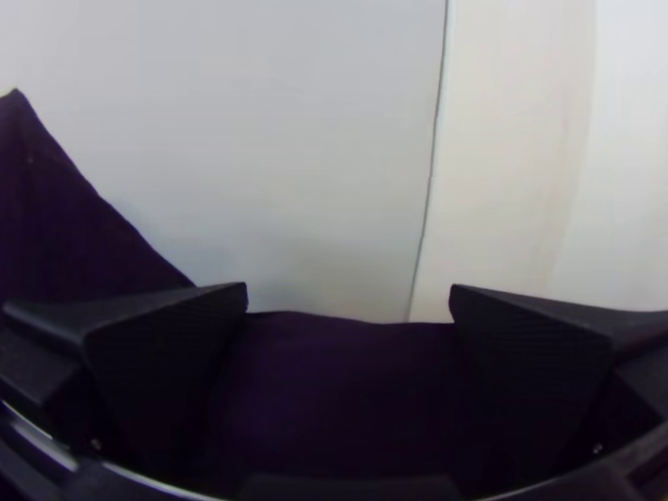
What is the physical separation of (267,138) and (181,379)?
322 millimetres

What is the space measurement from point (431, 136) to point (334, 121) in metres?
0.185

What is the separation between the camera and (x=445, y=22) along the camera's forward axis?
378 mm

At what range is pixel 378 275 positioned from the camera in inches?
22.09

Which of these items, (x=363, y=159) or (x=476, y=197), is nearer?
(x=363, y=159)

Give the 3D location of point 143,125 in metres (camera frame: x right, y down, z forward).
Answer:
(-0.192, -0.117, 0.264)

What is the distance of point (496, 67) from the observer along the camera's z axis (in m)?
0.420

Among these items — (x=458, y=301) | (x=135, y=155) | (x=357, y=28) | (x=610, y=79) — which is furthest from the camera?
(x=610, y=79)

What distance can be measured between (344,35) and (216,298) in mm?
362

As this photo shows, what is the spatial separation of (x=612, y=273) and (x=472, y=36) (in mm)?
491

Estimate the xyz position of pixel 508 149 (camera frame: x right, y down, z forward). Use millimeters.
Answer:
(295, -165, 471)

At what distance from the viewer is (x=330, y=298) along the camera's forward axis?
530 mm

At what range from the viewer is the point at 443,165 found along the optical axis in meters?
0.463

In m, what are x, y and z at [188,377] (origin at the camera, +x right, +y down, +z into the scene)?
(-0.038, 0.034, 0.074)

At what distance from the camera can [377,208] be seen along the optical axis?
49.2 cm

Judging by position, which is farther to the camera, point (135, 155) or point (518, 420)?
point (135, 155)

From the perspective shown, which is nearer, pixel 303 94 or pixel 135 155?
pixel 135 155

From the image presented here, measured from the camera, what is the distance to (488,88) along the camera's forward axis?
43.4 cm

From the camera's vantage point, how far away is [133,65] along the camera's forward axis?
0.741 feet

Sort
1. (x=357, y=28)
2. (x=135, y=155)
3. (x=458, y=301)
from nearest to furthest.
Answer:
(x=458, y=301) < (x=135, y=155) < (x=357, y=28)

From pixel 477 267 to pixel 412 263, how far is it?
12.5cm

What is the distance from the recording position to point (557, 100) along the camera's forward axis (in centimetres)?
45.4

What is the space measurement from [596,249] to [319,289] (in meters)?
0.517
